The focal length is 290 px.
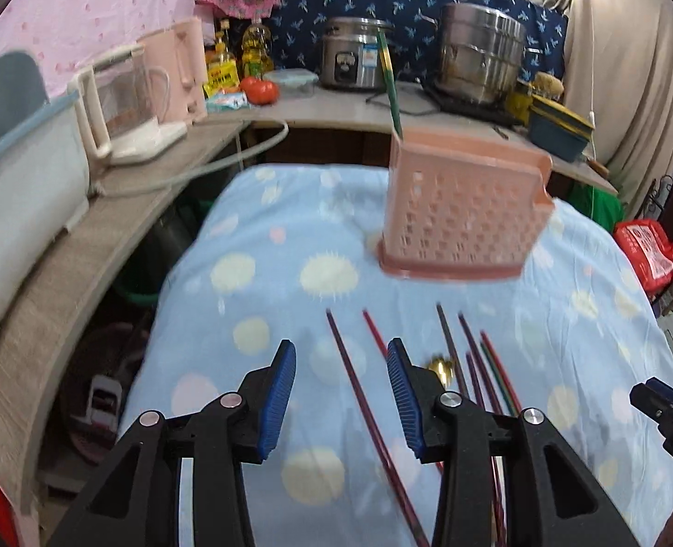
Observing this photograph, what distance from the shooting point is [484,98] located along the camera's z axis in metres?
0.65

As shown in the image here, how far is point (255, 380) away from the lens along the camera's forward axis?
89 mm

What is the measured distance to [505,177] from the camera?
0.21 m

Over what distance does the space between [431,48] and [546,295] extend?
1091 millimetres

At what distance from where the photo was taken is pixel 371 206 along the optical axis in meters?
0.39

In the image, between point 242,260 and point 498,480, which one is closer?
point 498,480

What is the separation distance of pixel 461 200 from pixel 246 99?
0.65 metres

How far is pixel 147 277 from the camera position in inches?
19.64

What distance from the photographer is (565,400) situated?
195 mm

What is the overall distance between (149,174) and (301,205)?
0.25 m

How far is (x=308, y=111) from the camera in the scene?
0.62m

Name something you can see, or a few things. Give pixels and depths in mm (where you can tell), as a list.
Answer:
- rice cooker (354, 59): 673 mm
- gold spoon (442, 367)
- kettle (117, 105)
- pink perforated utensil basket (460, 221): 247 mm
- steel steamer pot (479, 54): 532 mm

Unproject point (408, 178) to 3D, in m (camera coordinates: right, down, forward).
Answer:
(0.060, -0.080, 0.226)

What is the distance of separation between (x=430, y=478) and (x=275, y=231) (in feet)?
1.02

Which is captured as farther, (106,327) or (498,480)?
(106,327)

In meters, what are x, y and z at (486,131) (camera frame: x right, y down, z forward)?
(0.404, -0.383, 0.624)

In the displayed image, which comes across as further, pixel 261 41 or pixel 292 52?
pixel 292 52

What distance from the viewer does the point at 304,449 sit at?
0.18m
